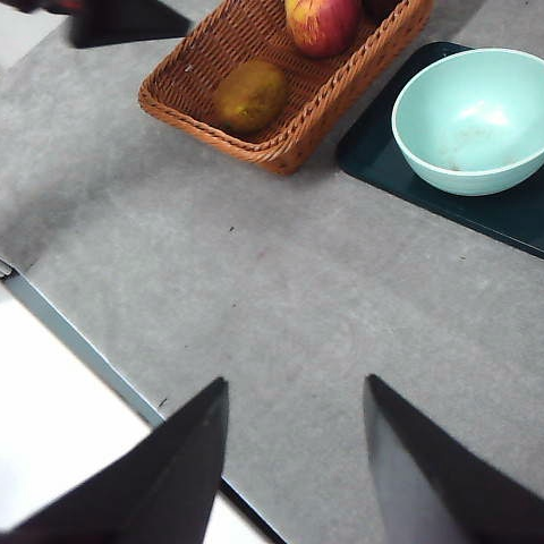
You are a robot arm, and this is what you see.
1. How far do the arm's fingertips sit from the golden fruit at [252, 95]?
381 millimetres
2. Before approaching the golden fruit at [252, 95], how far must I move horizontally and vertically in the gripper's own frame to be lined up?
left by 37 millimetres; up by 53 millimetres
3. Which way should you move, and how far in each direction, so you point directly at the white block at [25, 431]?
left by 215 millimetres; down by 197 millimetres
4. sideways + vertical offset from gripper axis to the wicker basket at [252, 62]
left by 38 millimetres; up by 80 millimetres
